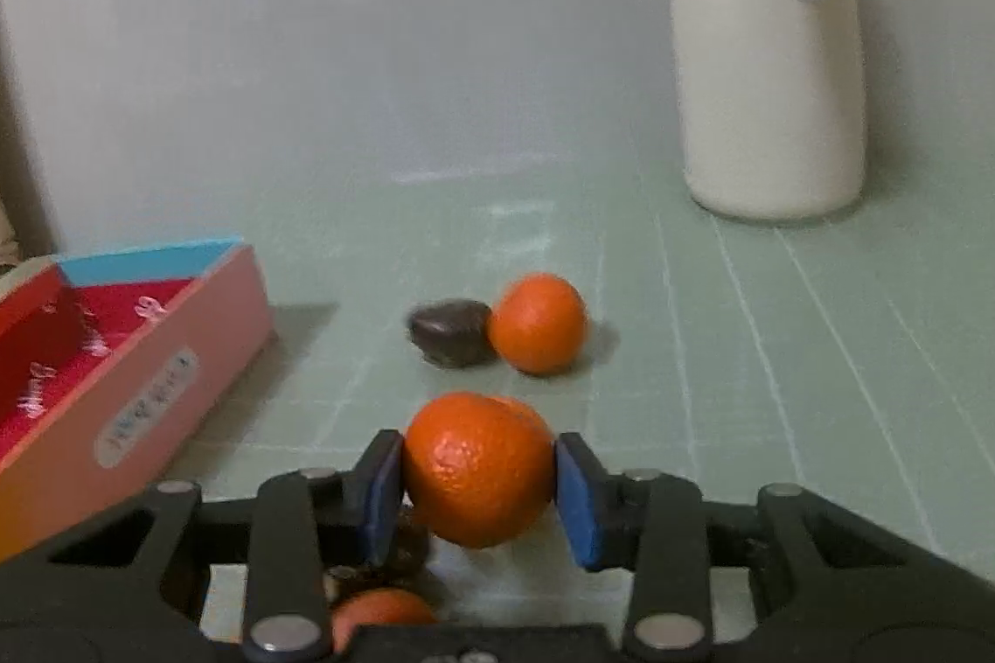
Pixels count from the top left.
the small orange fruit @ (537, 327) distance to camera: 26 cm
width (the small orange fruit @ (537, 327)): 4 cm
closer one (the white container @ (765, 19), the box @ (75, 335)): The white container
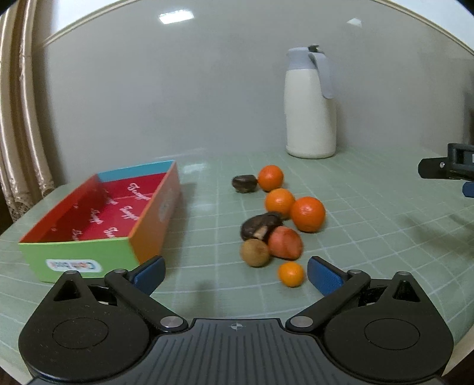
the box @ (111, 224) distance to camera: 29 cm
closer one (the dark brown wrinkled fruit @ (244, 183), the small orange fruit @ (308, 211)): The small orange fruit
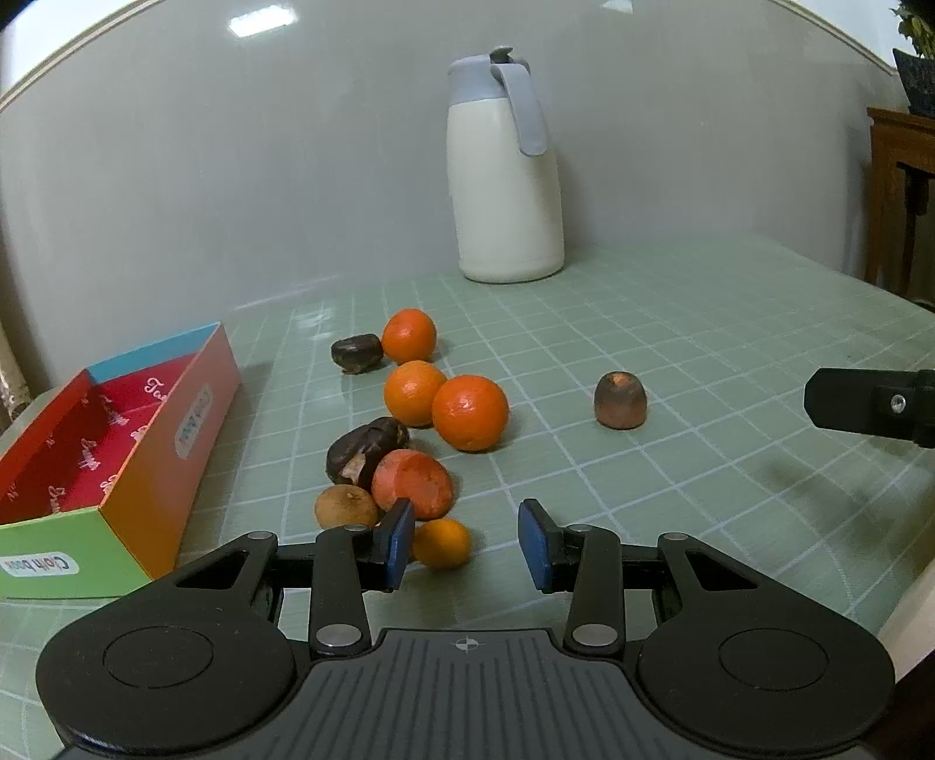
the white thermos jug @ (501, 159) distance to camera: 39 cm
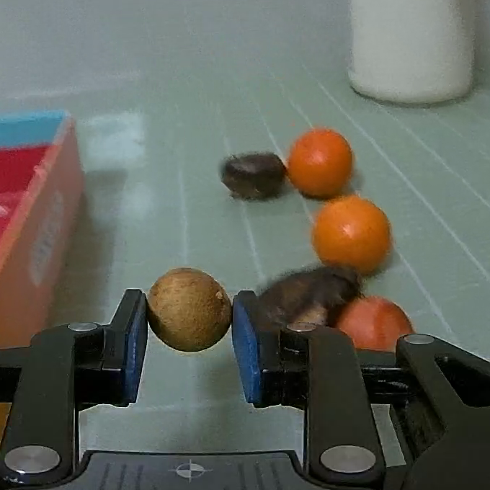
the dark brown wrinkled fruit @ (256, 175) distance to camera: 32 cm
